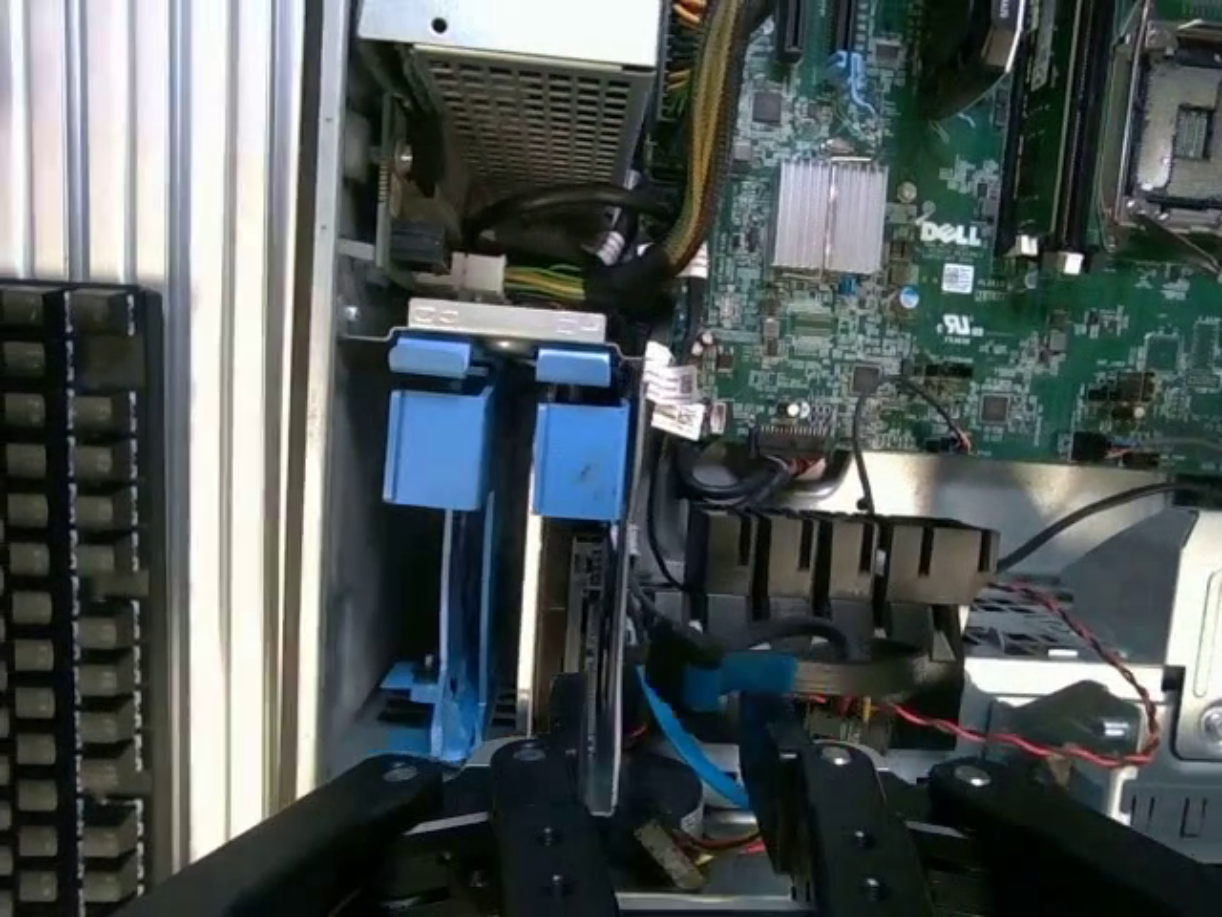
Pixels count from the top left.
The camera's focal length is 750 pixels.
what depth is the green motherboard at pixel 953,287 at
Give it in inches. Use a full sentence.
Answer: Along the camera's viewing axis, the green motherboard at pixel 953,287 is 12.5 in out.
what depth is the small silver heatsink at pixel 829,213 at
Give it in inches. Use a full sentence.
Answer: Along the camera's viewing axis, the small silver heatsink at pixel 829,213 is 11.8 in out.
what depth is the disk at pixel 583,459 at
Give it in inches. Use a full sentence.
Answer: Along the camera's viewing axis, the disk at pixel 583,459 is 6.9 in out.
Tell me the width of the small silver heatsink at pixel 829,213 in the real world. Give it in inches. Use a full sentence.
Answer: The small silver heatsink at pixel 829,213 is roughly 1.7 in across.
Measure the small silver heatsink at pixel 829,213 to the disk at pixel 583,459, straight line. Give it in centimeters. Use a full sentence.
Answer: Measured in 3D, the distance from the small silver heatsink at pixel 829,213 to the disk at pixel 583,459 is 18.6 cm.
